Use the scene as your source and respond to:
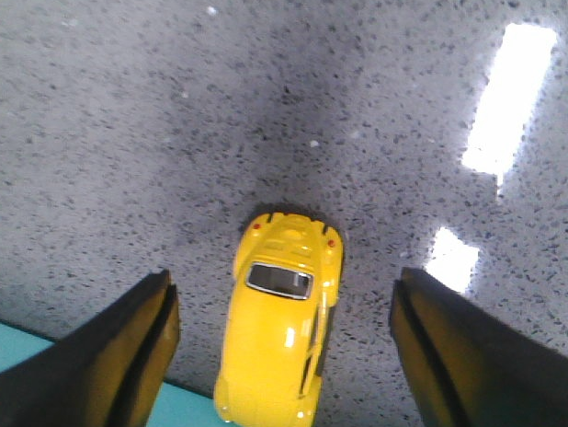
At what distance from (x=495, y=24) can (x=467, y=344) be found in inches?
5.27

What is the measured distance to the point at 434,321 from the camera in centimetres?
9.4

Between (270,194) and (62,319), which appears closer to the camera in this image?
(270,194)

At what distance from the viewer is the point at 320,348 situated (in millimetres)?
190

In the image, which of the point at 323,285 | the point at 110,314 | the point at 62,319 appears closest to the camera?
the point at 110,314

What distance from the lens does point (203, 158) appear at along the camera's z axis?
0.207 metres

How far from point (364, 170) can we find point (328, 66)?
0.045m

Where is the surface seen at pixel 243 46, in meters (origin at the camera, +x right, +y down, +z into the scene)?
(-0.017, -0.071, 0.190)

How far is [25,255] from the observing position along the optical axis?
0.804 feet

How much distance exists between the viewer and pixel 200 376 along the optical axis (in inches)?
9.29

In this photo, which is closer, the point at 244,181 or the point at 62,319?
the point at 244,181

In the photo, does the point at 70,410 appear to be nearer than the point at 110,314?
Yes

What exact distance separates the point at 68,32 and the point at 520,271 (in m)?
0.225

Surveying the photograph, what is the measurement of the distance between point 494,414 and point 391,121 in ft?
0.423

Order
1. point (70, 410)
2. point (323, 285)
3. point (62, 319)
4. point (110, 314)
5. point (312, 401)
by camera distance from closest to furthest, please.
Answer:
point (70, 410)
point (110, 314)
point (323, 285)
point (312, 401)
point (62, 319)

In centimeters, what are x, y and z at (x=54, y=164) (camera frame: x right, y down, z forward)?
(-11.5, -2.5, 22.7)

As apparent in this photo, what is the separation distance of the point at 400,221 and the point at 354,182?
0.083 feet

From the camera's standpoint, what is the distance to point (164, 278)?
11.2 centimetres

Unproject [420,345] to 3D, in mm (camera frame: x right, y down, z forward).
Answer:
(29, 28, 99)

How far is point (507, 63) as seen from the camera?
0.551 feet

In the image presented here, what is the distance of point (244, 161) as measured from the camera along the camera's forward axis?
20.2cm

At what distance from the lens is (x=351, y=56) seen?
180mm

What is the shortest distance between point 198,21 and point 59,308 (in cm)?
16.8
